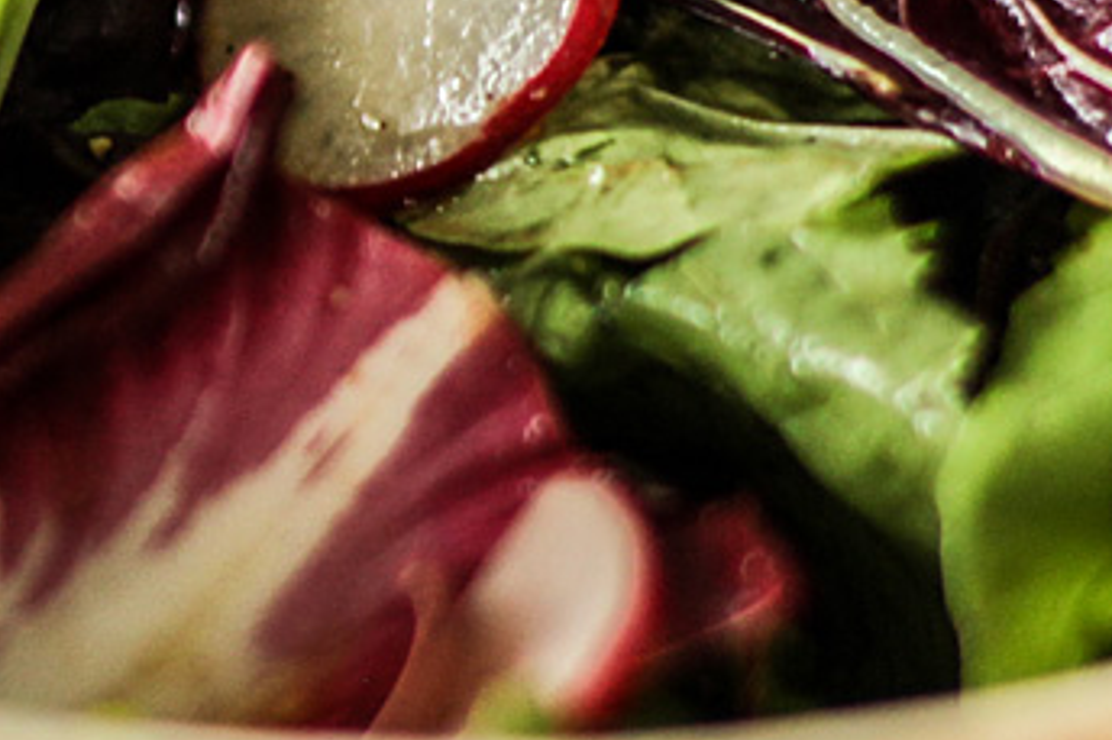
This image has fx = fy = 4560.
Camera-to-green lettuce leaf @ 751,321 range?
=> Roughly 26.3 centimetres.
